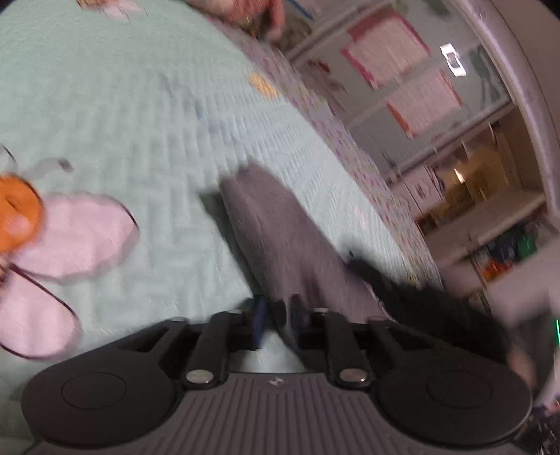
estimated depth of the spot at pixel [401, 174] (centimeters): 203
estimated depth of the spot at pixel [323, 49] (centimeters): 164
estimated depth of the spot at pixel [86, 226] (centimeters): 10
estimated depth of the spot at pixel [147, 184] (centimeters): 15
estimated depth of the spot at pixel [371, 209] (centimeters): 61
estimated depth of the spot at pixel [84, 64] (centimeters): 14
